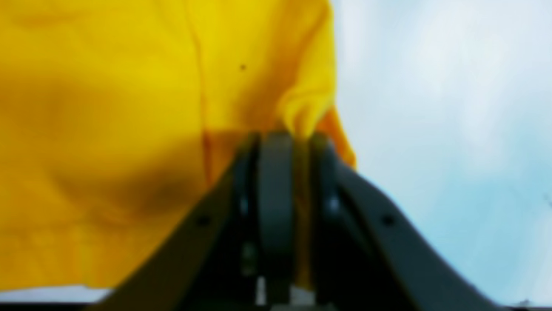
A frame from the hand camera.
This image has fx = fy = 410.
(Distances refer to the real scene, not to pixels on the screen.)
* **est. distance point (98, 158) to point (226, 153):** 4.4 centimetres
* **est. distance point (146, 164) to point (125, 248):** 3.4 centimetres
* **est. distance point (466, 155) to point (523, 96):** 2.8 centimetres
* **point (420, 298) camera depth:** 6.0 centimetres
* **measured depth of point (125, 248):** 15.2 centimetres
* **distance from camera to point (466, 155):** 14.5 centimetres
